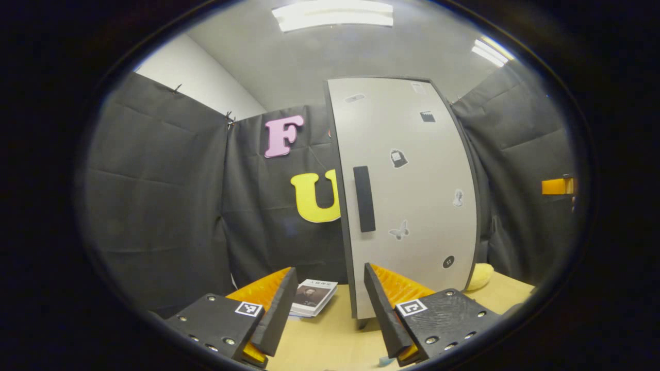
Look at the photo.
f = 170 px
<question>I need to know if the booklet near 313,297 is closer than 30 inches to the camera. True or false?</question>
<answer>True</answer>
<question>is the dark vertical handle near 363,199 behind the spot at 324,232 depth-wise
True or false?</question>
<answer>False</answer>
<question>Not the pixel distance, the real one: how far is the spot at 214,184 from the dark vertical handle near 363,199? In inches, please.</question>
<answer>38</answer>
